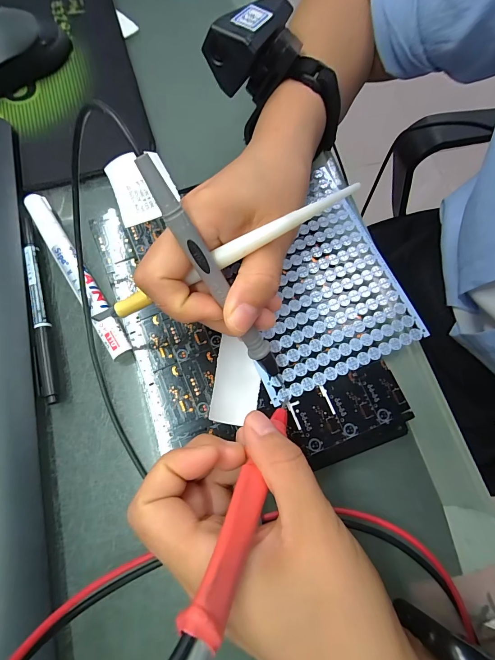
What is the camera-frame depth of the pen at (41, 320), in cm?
22.6
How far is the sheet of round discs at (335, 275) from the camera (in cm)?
23.2
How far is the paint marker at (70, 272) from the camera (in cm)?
22.8
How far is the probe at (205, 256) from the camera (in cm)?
16.4
